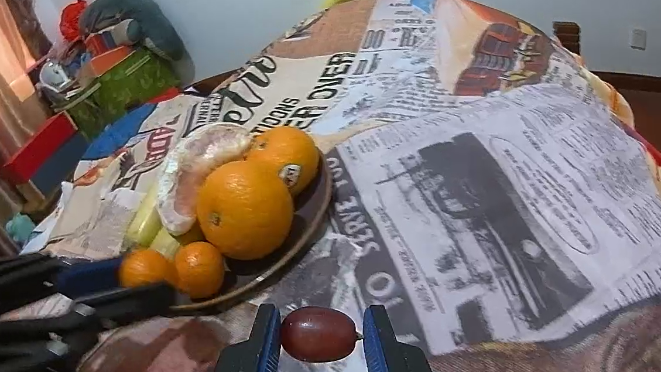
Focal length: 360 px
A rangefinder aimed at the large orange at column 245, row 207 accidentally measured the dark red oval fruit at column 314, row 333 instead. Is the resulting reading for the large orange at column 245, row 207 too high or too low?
too low
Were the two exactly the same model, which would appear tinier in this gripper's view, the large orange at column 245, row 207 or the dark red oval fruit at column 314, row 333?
the large orange
